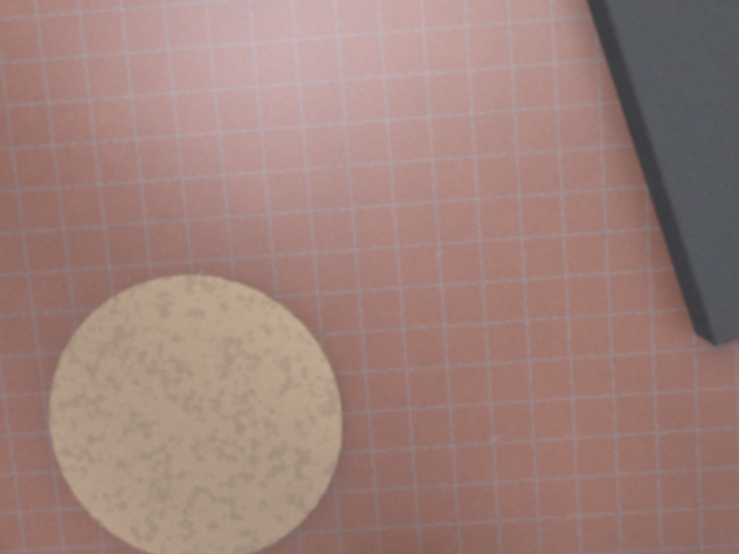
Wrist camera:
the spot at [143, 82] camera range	11.7 inches.
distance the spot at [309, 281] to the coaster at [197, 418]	2.5 inches.
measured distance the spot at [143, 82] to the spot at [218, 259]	2.6 inches.
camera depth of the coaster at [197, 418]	12.0 inches.
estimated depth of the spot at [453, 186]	11.5 inches.
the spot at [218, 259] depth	11.9 inches.
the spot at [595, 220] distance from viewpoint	11.4 inches.
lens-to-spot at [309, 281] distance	11.8 inches.
